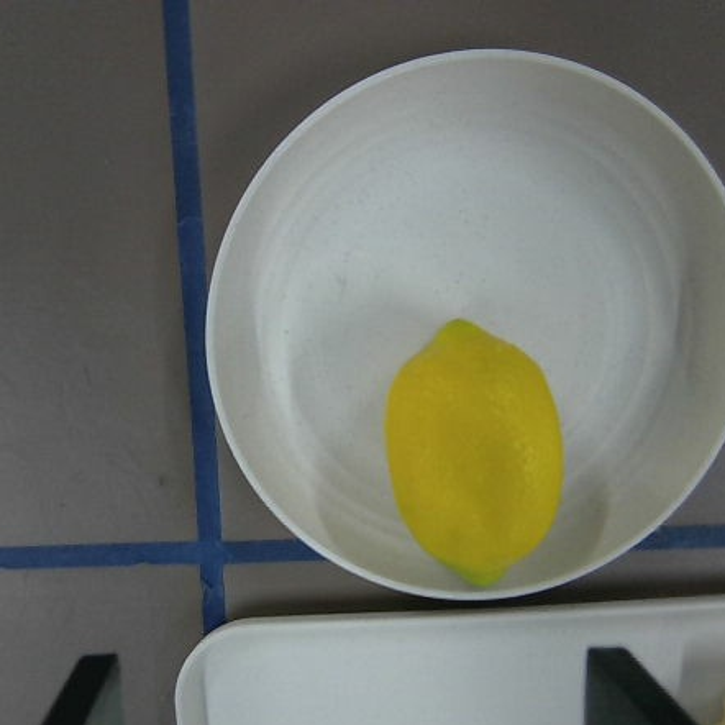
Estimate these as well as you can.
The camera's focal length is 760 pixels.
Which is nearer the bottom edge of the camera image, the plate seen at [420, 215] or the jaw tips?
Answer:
the jaw tips
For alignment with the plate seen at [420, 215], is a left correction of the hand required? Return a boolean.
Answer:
false
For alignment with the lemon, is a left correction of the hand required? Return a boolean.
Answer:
false
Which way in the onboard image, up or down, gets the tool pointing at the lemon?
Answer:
up
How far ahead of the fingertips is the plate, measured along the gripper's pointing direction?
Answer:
14.5 cm
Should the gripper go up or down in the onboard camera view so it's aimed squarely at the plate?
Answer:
up
